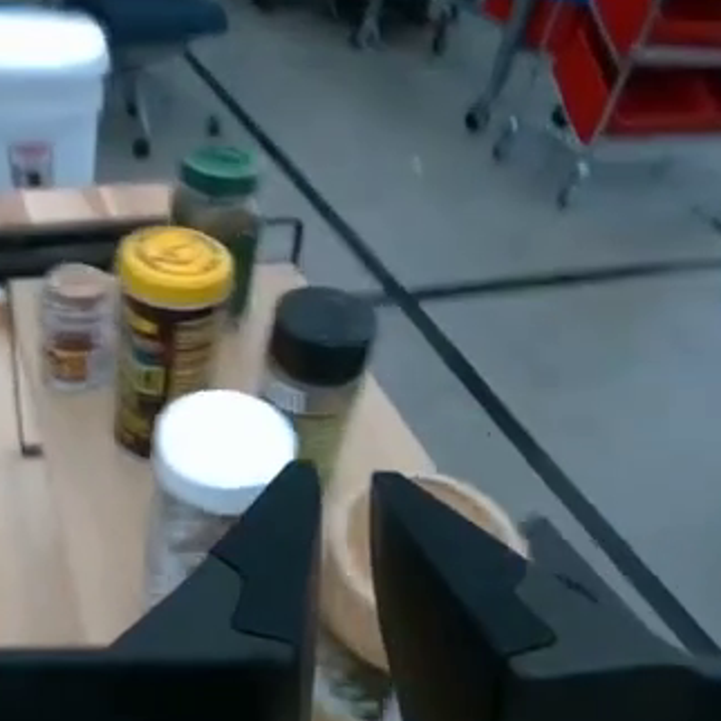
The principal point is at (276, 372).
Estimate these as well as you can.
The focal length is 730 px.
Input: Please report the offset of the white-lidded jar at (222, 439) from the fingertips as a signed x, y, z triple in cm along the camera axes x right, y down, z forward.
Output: (-2.8, 0.2, 12.4)
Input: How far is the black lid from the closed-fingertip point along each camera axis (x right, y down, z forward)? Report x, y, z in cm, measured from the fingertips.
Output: (0.8, -3.6, 18.1)
